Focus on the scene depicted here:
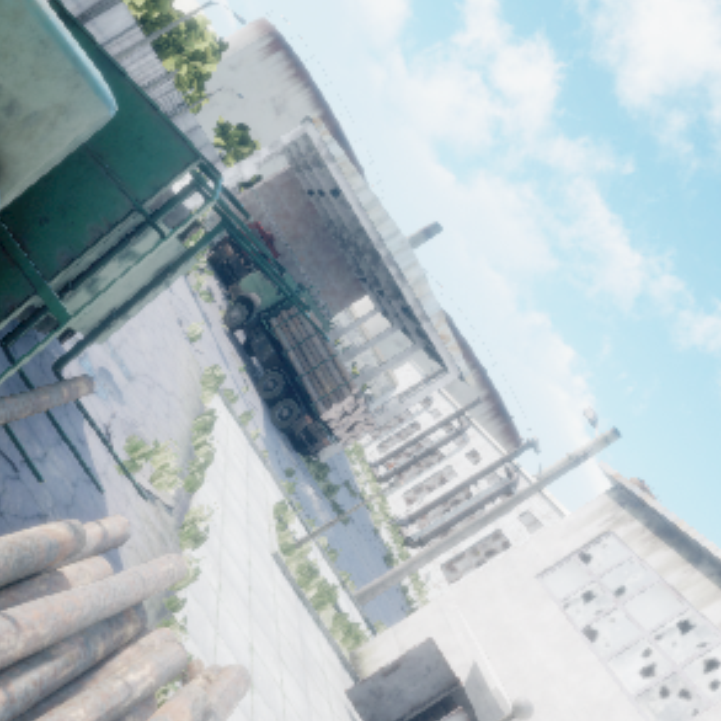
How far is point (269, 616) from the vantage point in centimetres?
1560

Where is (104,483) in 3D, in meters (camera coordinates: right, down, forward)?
(-3.63, 1.66, 11.12)

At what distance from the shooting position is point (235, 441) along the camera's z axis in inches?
869

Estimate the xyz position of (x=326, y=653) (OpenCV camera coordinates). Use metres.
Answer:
(-0.86, 6.37, 18.43)

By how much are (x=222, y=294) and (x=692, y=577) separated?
30.3 meters

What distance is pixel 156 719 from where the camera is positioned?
6.02 metres

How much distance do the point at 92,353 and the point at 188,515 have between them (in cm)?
331

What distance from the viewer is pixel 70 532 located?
268 inches

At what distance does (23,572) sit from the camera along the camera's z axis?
597 cm

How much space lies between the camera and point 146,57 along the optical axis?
64.5 meters

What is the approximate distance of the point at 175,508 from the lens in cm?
1366

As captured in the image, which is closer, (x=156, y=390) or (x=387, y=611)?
(x=156, y=390)

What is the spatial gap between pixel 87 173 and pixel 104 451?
6441mm

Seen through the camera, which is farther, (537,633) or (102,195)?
(537,633)

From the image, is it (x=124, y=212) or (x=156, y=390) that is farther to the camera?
(x=156, y=390)

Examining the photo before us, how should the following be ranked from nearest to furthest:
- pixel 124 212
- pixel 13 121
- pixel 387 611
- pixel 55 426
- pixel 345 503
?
pixel 13 121 → pixel 124 212 → pixel 55 426 → pixel 387 611 → pixel 345 503

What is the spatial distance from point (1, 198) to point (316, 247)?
1982 inches

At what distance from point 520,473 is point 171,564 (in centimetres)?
5735

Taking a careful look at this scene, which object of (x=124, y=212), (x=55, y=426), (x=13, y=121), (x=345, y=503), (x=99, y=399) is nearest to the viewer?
(x=13, y=121)

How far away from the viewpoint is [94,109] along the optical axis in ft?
17.5

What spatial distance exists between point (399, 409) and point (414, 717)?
1853 cm

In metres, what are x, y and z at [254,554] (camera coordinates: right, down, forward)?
(-2.31, 3.98, 17.13)

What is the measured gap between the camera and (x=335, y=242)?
5537 cm
